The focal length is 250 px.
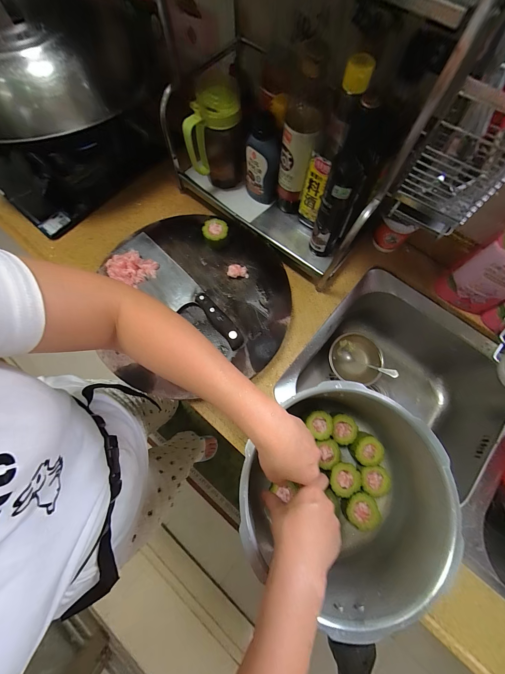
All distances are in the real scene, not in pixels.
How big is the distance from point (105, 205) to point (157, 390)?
1.558ft

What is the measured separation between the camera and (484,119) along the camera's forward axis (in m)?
0.264

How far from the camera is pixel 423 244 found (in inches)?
20.77

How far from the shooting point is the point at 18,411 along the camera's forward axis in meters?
0.175

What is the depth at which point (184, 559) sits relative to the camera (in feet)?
3.178

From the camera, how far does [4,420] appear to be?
0.167m

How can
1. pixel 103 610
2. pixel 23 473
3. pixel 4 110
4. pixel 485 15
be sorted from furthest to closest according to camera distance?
pixel 103 610
pixel 4 110
pixel 485 15
pixel 23 473

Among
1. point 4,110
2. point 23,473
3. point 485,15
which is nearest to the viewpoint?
point 23,473

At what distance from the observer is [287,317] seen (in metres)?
0.449

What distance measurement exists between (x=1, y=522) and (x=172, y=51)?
0.867m

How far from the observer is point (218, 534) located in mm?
1006

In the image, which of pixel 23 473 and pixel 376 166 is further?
pixel 376 166

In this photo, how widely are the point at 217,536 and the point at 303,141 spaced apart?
4.155 ft

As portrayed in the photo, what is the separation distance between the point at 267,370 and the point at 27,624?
0.367 metres

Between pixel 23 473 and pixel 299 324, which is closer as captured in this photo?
pixel 23 473

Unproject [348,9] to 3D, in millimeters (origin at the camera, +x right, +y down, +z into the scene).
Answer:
(124, -423, 328)

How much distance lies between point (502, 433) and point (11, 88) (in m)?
1.060

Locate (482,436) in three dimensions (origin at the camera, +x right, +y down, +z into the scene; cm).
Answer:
(44.3, 19.2, 48.9)

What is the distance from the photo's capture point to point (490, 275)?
1.350ft

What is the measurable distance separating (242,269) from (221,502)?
1006mm

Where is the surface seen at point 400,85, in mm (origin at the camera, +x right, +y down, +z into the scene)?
(196, -332, 336)

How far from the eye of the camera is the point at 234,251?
0.494 m

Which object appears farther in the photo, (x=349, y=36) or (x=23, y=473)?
(x=349, y=36)
